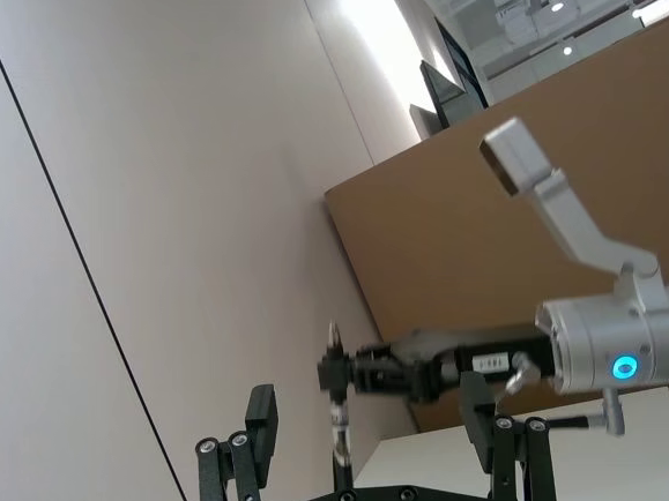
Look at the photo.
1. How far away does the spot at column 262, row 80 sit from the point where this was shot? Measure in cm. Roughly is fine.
99 centimetres
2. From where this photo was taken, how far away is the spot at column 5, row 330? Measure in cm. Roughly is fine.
44 centimetres
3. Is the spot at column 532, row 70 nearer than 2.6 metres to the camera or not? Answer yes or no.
no
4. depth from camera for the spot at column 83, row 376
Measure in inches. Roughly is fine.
19 inches
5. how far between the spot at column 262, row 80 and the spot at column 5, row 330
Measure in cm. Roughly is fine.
73 centimetres
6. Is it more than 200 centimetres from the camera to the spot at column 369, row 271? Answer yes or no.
no
